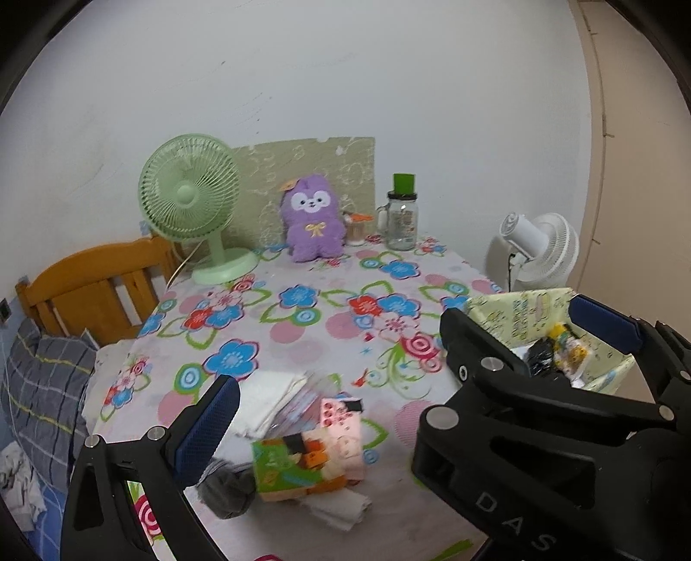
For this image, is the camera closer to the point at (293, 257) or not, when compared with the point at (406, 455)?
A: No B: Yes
A
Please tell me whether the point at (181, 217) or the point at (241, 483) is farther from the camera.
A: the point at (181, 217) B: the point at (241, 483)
A
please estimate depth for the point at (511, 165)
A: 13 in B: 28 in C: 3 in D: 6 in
B
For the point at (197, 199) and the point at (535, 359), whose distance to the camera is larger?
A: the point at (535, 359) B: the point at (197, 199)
B
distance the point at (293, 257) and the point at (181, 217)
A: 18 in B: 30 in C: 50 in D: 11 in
D
